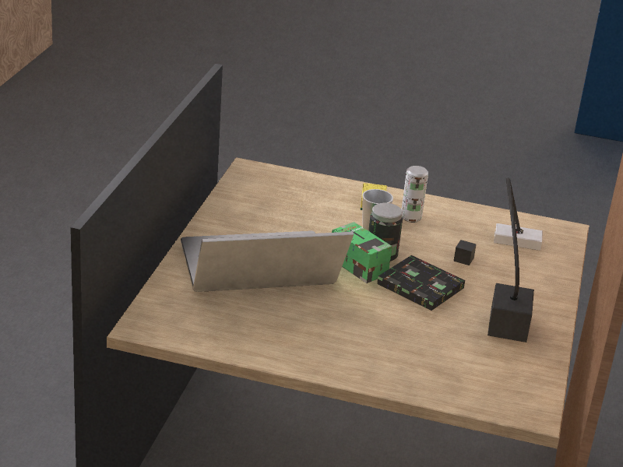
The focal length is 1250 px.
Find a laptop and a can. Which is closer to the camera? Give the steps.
Laptop: pixel (265, 259), depth ~ 265.8 cm
Can: pixel (414, 194), depth ~ 302.2 cm
Compare the depths: 265.8 < 302.2
Closer: laptop
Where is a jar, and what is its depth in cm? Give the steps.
Pixel: (387, 225)
Edges: (368, 229), (401, 233)
Apparent size = sqrt((401 - 368)**2 + (233 - 229)**2) = 33 px
Physical size ~ 7.5 cm
Depth = focal length * physical size / apparent size = 1250 * 7.5 / 33 = 284.1 cm
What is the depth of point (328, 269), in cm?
274.0
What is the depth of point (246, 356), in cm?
253.7
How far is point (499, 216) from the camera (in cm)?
312.6
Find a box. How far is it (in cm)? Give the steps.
Pixel: (365, 253)
Edges: (347, 269), (370, 233)
Apparent size = sqrt((370 - 347)**2 + (269 - 233)**2) = 43 px
Physical size ~ 9.9 cm
Depth = focal length * physical size / apparent size = 1250 * 9.9 / 43 = 287.8 cm
